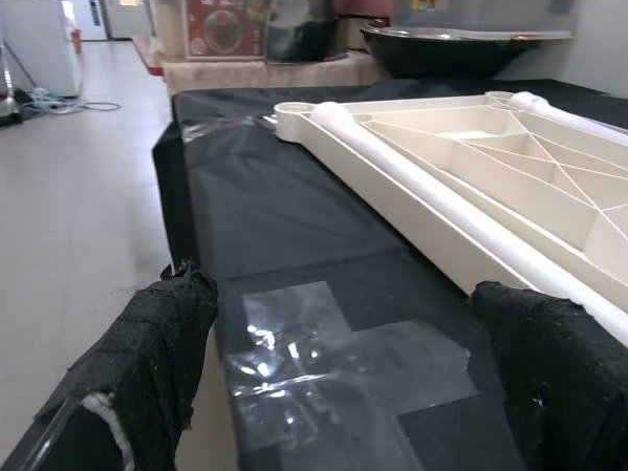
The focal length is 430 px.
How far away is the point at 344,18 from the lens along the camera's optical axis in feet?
3.521

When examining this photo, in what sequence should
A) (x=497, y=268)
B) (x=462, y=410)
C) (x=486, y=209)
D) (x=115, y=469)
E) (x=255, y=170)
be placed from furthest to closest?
(x=255, y=170) > (x=486, y=209) > (x=497, y=268) > (x=462, y=410) > (x=115, y=469)

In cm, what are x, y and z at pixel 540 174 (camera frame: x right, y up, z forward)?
(20.3, 5.4, 37.8)

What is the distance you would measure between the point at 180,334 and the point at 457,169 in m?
0.388

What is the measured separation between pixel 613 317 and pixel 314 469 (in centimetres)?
16.1

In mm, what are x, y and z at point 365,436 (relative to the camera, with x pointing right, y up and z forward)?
(22, -84, 178)

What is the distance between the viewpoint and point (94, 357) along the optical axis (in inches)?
2.59

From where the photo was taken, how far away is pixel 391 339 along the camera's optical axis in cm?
22.8

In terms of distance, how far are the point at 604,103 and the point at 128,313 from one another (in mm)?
856

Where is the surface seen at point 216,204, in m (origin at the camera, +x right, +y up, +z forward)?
(-0.081, 0.026, 0.358)

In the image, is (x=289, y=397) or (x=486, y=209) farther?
(x=486, y=209)

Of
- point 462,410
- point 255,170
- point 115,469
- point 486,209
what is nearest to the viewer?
point 115,469

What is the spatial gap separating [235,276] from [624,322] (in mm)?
212

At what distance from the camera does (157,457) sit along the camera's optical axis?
71 millimetres

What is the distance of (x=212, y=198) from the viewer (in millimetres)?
368

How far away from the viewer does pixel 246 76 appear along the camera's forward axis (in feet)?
3.194

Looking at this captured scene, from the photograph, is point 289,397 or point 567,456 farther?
point 289,397

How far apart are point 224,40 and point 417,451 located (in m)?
0.967

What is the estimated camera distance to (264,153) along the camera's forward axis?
46.0 cm

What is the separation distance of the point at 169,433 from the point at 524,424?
0.065 metres

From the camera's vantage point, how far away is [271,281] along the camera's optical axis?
0.884 ft

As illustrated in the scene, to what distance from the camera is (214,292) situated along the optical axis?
10.5 cm
